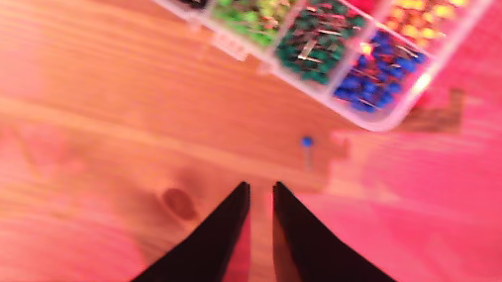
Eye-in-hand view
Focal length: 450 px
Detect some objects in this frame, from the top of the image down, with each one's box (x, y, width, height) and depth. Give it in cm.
1. green push pin: [240, 11, 18, 14], 15.6 cm
2. blue push pin: [300, 136, 14, 35], 17.6 cm

